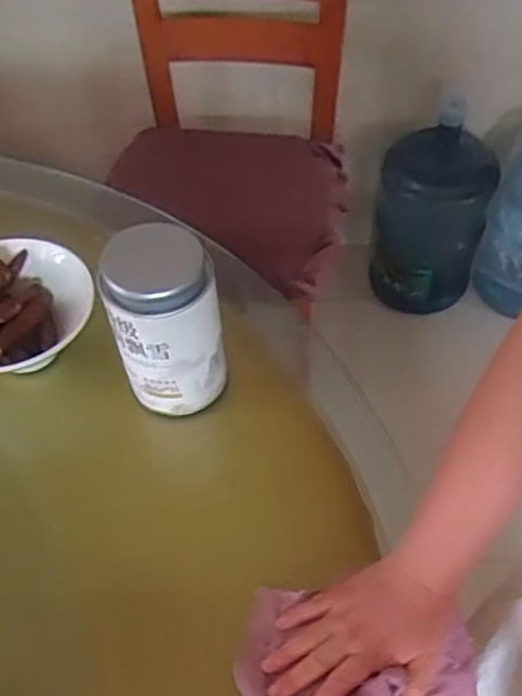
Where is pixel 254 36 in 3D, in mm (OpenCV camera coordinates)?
(-8, -562, 1473)

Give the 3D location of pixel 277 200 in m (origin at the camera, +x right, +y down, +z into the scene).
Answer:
(0.037, -0.267, 1.452)

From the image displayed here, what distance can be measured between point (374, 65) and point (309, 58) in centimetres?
12.7

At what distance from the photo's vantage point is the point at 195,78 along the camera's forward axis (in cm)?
153.3

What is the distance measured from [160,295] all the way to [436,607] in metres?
0.344

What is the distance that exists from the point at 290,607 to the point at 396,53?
122.9cm

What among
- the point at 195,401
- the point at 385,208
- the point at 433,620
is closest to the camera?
the point at 433,620

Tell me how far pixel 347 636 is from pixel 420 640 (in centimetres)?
6.0

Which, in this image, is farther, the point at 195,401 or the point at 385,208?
the point at 385,208

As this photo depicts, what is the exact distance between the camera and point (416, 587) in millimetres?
498

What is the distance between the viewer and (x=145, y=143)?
4.977ft

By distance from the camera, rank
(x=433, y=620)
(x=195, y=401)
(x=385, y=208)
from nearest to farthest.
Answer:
(x=433, y=620) → (x=195, y=401) → (x=385, y=208)

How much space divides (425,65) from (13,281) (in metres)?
1.086

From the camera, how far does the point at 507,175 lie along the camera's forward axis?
1.515 meters

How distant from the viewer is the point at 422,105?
156.4 centimetres

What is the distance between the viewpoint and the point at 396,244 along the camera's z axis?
5.147ft

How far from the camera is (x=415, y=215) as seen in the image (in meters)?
1.555

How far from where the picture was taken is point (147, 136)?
154.3cm

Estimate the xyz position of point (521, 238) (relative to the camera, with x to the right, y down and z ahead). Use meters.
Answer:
(0.574, -0.210, 1.530)

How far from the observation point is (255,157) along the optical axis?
148.2 cm

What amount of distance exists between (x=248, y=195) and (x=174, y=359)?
88.2cm

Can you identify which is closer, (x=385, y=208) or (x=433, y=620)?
(x=433, y=620)
